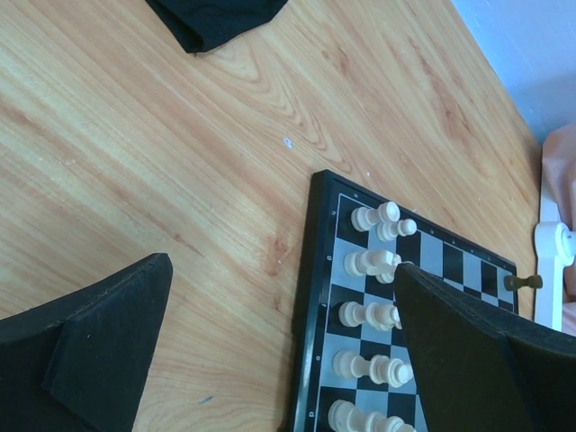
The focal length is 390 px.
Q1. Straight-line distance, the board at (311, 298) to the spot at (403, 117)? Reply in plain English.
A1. They're about 8 inches apart.

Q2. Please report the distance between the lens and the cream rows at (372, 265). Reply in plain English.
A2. Around 10 inches.

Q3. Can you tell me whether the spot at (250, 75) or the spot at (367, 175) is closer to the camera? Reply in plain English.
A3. Pretty sure it's the spot at (250, 75).

